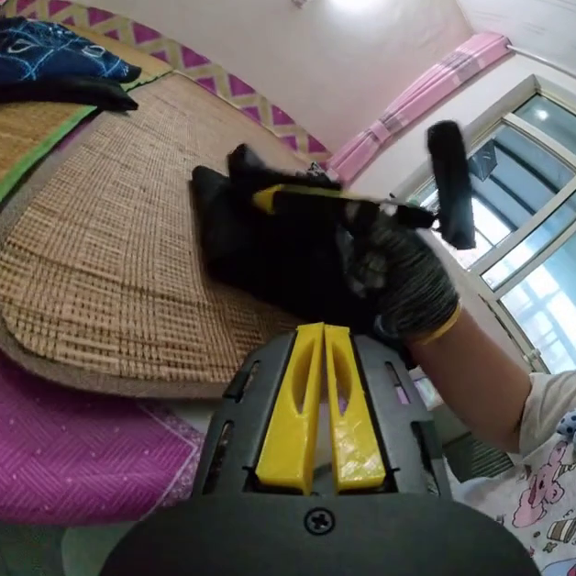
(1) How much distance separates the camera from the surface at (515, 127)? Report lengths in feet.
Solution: The camera sees the surface at (515, 127) at a depth of 4.2 ft.
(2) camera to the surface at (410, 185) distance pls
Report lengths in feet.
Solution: The distance between the lens and the surface at (410, 185) is 5.7 ft.
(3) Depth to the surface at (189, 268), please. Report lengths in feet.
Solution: From the look of it, the surface at (189, 268) is 0.9 ft from the camera.
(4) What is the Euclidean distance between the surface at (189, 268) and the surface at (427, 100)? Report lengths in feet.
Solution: The distance from the surface at (189, 268) to the surface at (427, 100) is 7.7 ft.
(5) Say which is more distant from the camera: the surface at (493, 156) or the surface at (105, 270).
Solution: When the surface at (493, 156) and the surface at (105, 270) are compared by camera distance, the farther is the surface at (493, 156).
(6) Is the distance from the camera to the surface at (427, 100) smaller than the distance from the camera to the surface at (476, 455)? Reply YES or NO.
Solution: NO
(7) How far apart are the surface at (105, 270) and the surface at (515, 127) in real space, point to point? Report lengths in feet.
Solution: The surface at (105, 270) and the surface at (515, 127) sit about 8.1 ft from each other.
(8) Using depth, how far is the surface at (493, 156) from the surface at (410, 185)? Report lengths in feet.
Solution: A straight line from the surface at (493, 156) to the surface at (410, 185) would be 3.6 ft long.
